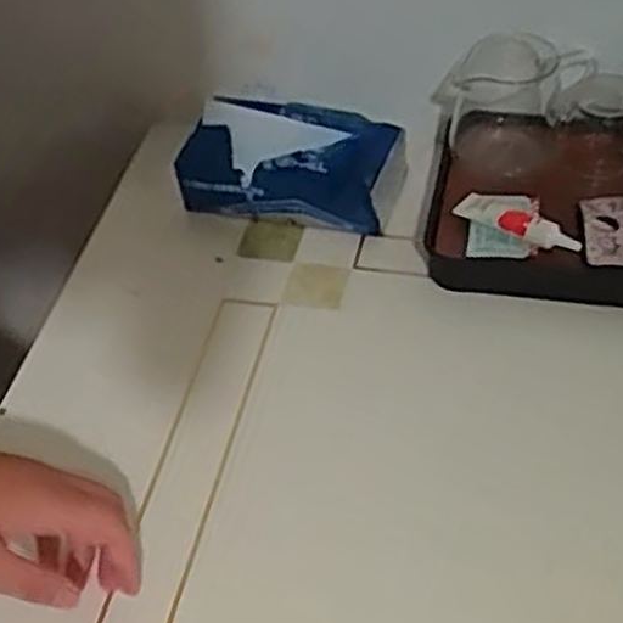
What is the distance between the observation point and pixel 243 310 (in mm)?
639

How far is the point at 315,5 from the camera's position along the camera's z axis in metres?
0.65

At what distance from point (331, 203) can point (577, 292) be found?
18.9cm

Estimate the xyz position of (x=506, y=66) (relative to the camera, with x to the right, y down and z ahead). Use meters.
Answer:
(0.148, -0.184, 0.680)

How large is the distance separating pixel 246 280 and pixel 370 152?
0.13 metres

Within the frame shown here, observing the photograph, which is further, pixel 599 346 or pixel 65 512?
pixel 599 346

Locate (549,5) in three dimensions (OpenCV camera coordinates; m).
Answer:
(0.167, -0.213, 0.633)

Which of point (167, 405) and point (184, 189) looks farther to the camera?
point (184, 189)

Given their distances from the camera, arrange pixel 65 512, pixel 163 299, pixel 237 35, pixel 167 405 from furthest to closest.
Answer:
pixel 237 35
pixel 163 299
pixel 167 405
pixel 65 512

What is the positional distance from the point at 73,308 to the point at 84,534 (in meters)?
0.22

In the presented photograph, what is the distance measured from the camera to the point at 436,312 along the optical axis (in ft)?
2.06

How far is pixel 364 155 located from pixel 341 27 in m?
0.10

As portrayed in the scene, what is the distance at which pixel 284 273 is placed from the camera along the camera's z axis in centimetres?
65.8

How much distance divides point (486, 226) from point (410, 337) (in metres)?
0.10

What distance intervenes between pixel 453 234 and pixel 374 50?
147mm

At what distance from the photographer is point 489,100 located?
702 millimetres

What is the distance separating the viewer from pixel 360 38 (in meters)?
0.66

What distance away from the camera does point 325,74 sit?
0.73m

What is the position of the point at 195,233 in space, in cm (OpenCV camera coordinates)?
(-8.9, -5.9, 69.0)

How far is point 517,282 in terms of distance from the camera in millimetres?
620

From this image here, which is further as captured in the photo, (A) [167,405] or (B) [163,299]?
(B) [163,299]

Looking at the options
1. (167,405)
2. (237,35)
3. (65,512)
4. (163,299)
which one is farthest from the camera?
(237,35)

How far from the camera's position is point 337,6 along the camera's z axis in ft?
2.10
